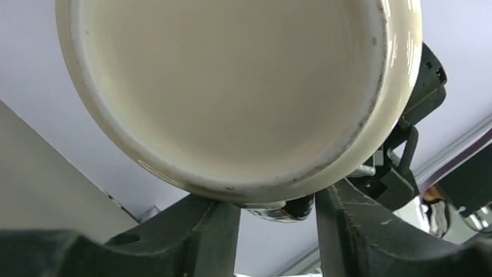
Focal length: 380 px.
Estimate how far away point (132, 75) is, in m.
0.103
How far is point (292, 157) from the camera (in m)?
0.100
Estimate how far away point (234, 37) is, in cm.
9.6
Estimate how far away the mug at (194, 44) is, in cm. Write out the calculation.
True span ≈ 9.4 cm
Edge pixels: (61, 44), (420, 44)
Span in pixels = 420 − 61 = 359 px
Depth = focal length × true span ÷ span in pixels = 380 × 9.4 ÷ 359 = 9.9 cm
